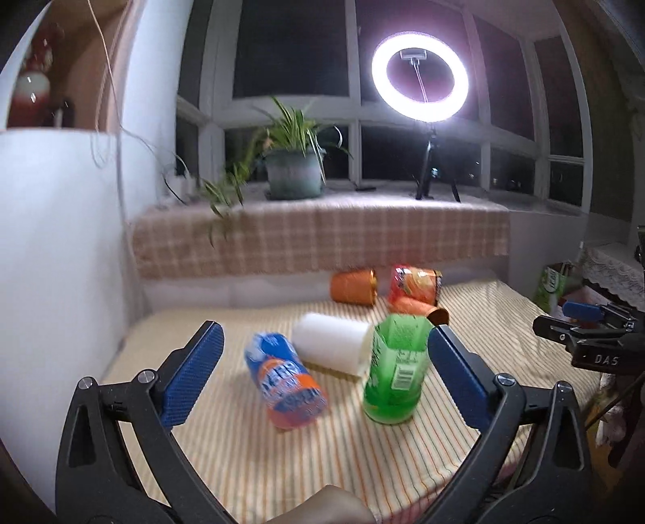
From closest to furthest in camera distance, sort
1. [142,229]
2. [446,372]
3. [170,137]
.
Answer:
[446,372]
[142,229]
[170,137]

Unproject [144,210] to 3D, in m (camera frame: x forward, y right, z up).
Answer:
(0.476, -0.431, 0.109)

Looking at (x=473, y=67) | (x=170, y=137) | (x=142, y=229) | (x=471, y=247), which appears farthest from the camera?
(x=473, y=67)

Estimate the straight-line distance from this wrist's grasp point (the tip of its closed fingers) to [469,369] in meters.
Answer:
0.08

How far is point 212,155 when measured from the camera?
101.5cm

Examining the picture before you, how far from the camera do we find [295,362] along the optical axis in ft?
0.85

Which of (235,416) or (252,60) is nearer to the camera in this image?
(235,416)

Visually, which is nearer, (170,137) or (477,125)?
(170,137)

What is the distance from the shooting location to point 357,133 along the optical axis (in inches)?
43.94

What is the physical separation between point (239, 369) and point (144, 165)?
0.52m

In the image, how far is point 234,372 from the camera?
0.31 metres

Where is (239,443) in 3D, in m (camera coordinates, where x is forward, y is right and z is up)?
(0.199, -0.090, -0.200)

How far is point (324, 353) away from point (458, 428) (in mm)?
194

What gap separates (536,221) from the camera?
55.6cm

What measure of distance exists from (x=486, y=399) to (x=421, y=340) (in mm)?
180

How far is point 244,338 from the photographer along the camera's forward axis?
0.38 m

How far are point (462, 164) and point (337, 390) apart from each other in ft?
4.89

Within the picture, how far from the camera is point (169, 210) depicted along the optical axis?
48.2cm

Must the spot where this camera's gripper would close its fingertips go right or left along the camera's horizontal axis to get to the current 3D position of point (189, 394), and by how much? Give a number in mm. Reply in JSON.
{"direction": "left", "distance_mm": 48}

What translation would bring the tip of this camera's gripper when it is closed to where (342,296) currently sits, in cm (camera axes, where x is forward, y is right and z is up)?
(34.5, 3.6, -4.3)

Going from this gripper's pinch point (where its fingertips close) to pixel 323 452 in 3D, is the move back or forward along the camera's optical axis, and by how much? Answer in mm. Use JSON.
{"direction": "forward", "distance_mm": 65}

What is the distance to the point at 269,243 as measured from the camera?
0.47 meters

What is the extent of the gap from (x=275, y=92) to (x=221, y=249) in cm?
94.9

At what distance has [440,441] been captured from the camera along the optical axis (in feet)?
0.62

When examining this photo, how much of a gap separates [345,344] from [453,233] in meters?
0.39

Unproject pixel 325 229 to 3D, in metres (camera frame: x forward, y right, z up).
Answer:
(0.476, 0.003, 0.050)
